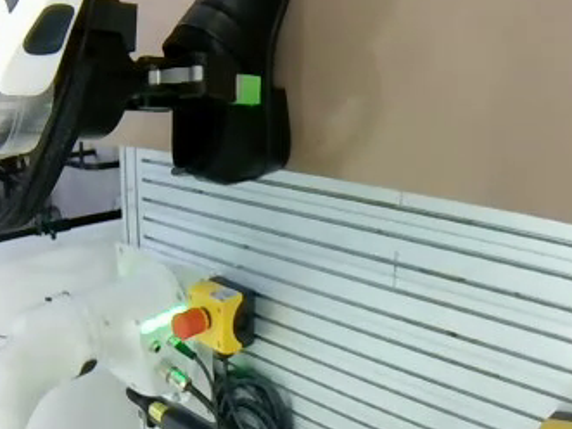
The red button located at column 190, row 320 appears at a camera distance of 779 millimeters.
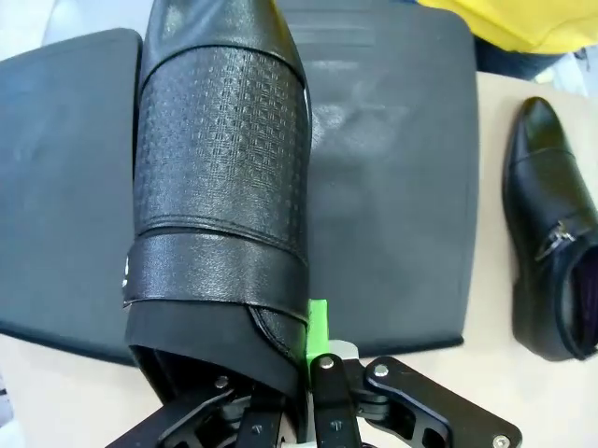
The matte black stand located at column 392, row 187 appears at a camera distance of 216 millimeters.
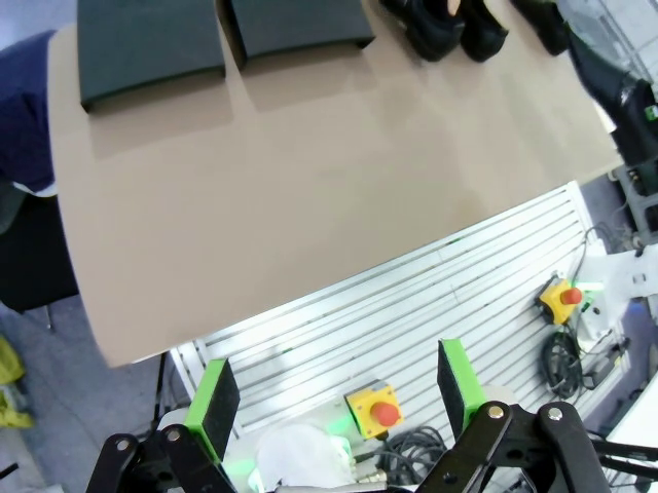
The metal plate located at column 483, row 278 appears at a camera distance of 743 millimeters.
